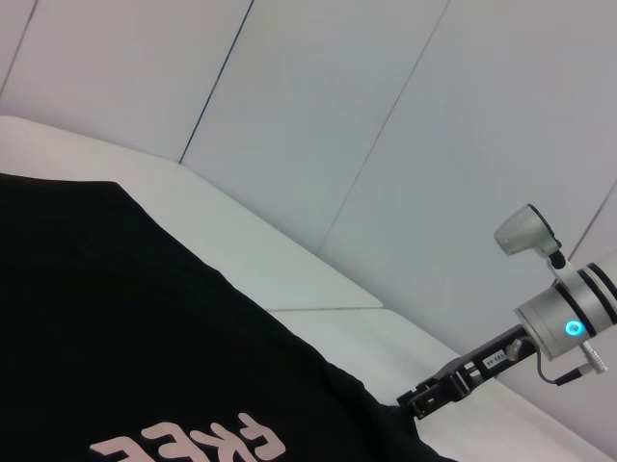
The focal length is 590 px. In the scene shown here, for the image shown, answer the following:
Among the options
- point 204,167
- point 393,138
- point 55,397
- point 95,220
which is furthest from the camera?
point 204,167

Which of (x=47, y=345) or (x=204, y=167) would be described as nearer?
(x=47, y=345)

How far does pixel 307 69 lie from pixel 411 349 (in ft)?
1.91

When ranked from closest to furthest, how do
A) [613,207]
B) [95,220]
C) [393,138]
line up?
1. [95,220]
2. [613,207]
3. [393,138]

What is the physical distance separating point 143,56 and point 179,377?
796 mm

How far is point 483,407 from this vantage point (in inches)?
30.79

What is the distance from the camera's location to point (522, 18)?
0.95 metres

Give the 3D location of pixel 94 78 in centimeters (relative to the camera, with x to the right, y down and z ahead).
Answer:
(-36.9, -28.0, 105.7)

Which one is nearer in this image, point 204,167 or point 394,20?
point 394,20

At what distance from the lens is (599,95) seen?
2.934ft

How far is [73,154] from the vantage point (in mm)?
942

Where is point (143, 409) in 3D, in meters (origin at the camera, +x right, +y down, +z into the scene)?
(-0.110, 0.121, 0.410)

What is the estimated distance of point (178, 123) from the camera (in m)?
1.22

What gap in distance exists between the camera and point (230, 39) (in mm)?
1203

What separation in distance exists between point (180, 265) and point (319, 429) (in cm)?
28.4

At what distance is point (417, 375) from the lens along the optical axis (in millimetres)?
770

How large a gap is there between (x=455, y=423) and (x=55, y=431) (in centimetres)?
47.1

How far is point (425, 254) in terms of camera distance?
1.02m

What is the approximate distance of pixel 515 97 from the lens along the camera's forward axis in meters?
0.95

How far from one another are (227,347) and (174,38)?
761mm

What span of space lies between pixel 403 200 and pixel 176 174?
44.8 cm

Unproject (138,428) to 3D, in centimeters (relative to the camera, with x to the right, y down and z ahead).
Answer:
(-10.7, 12.8, 38.9)
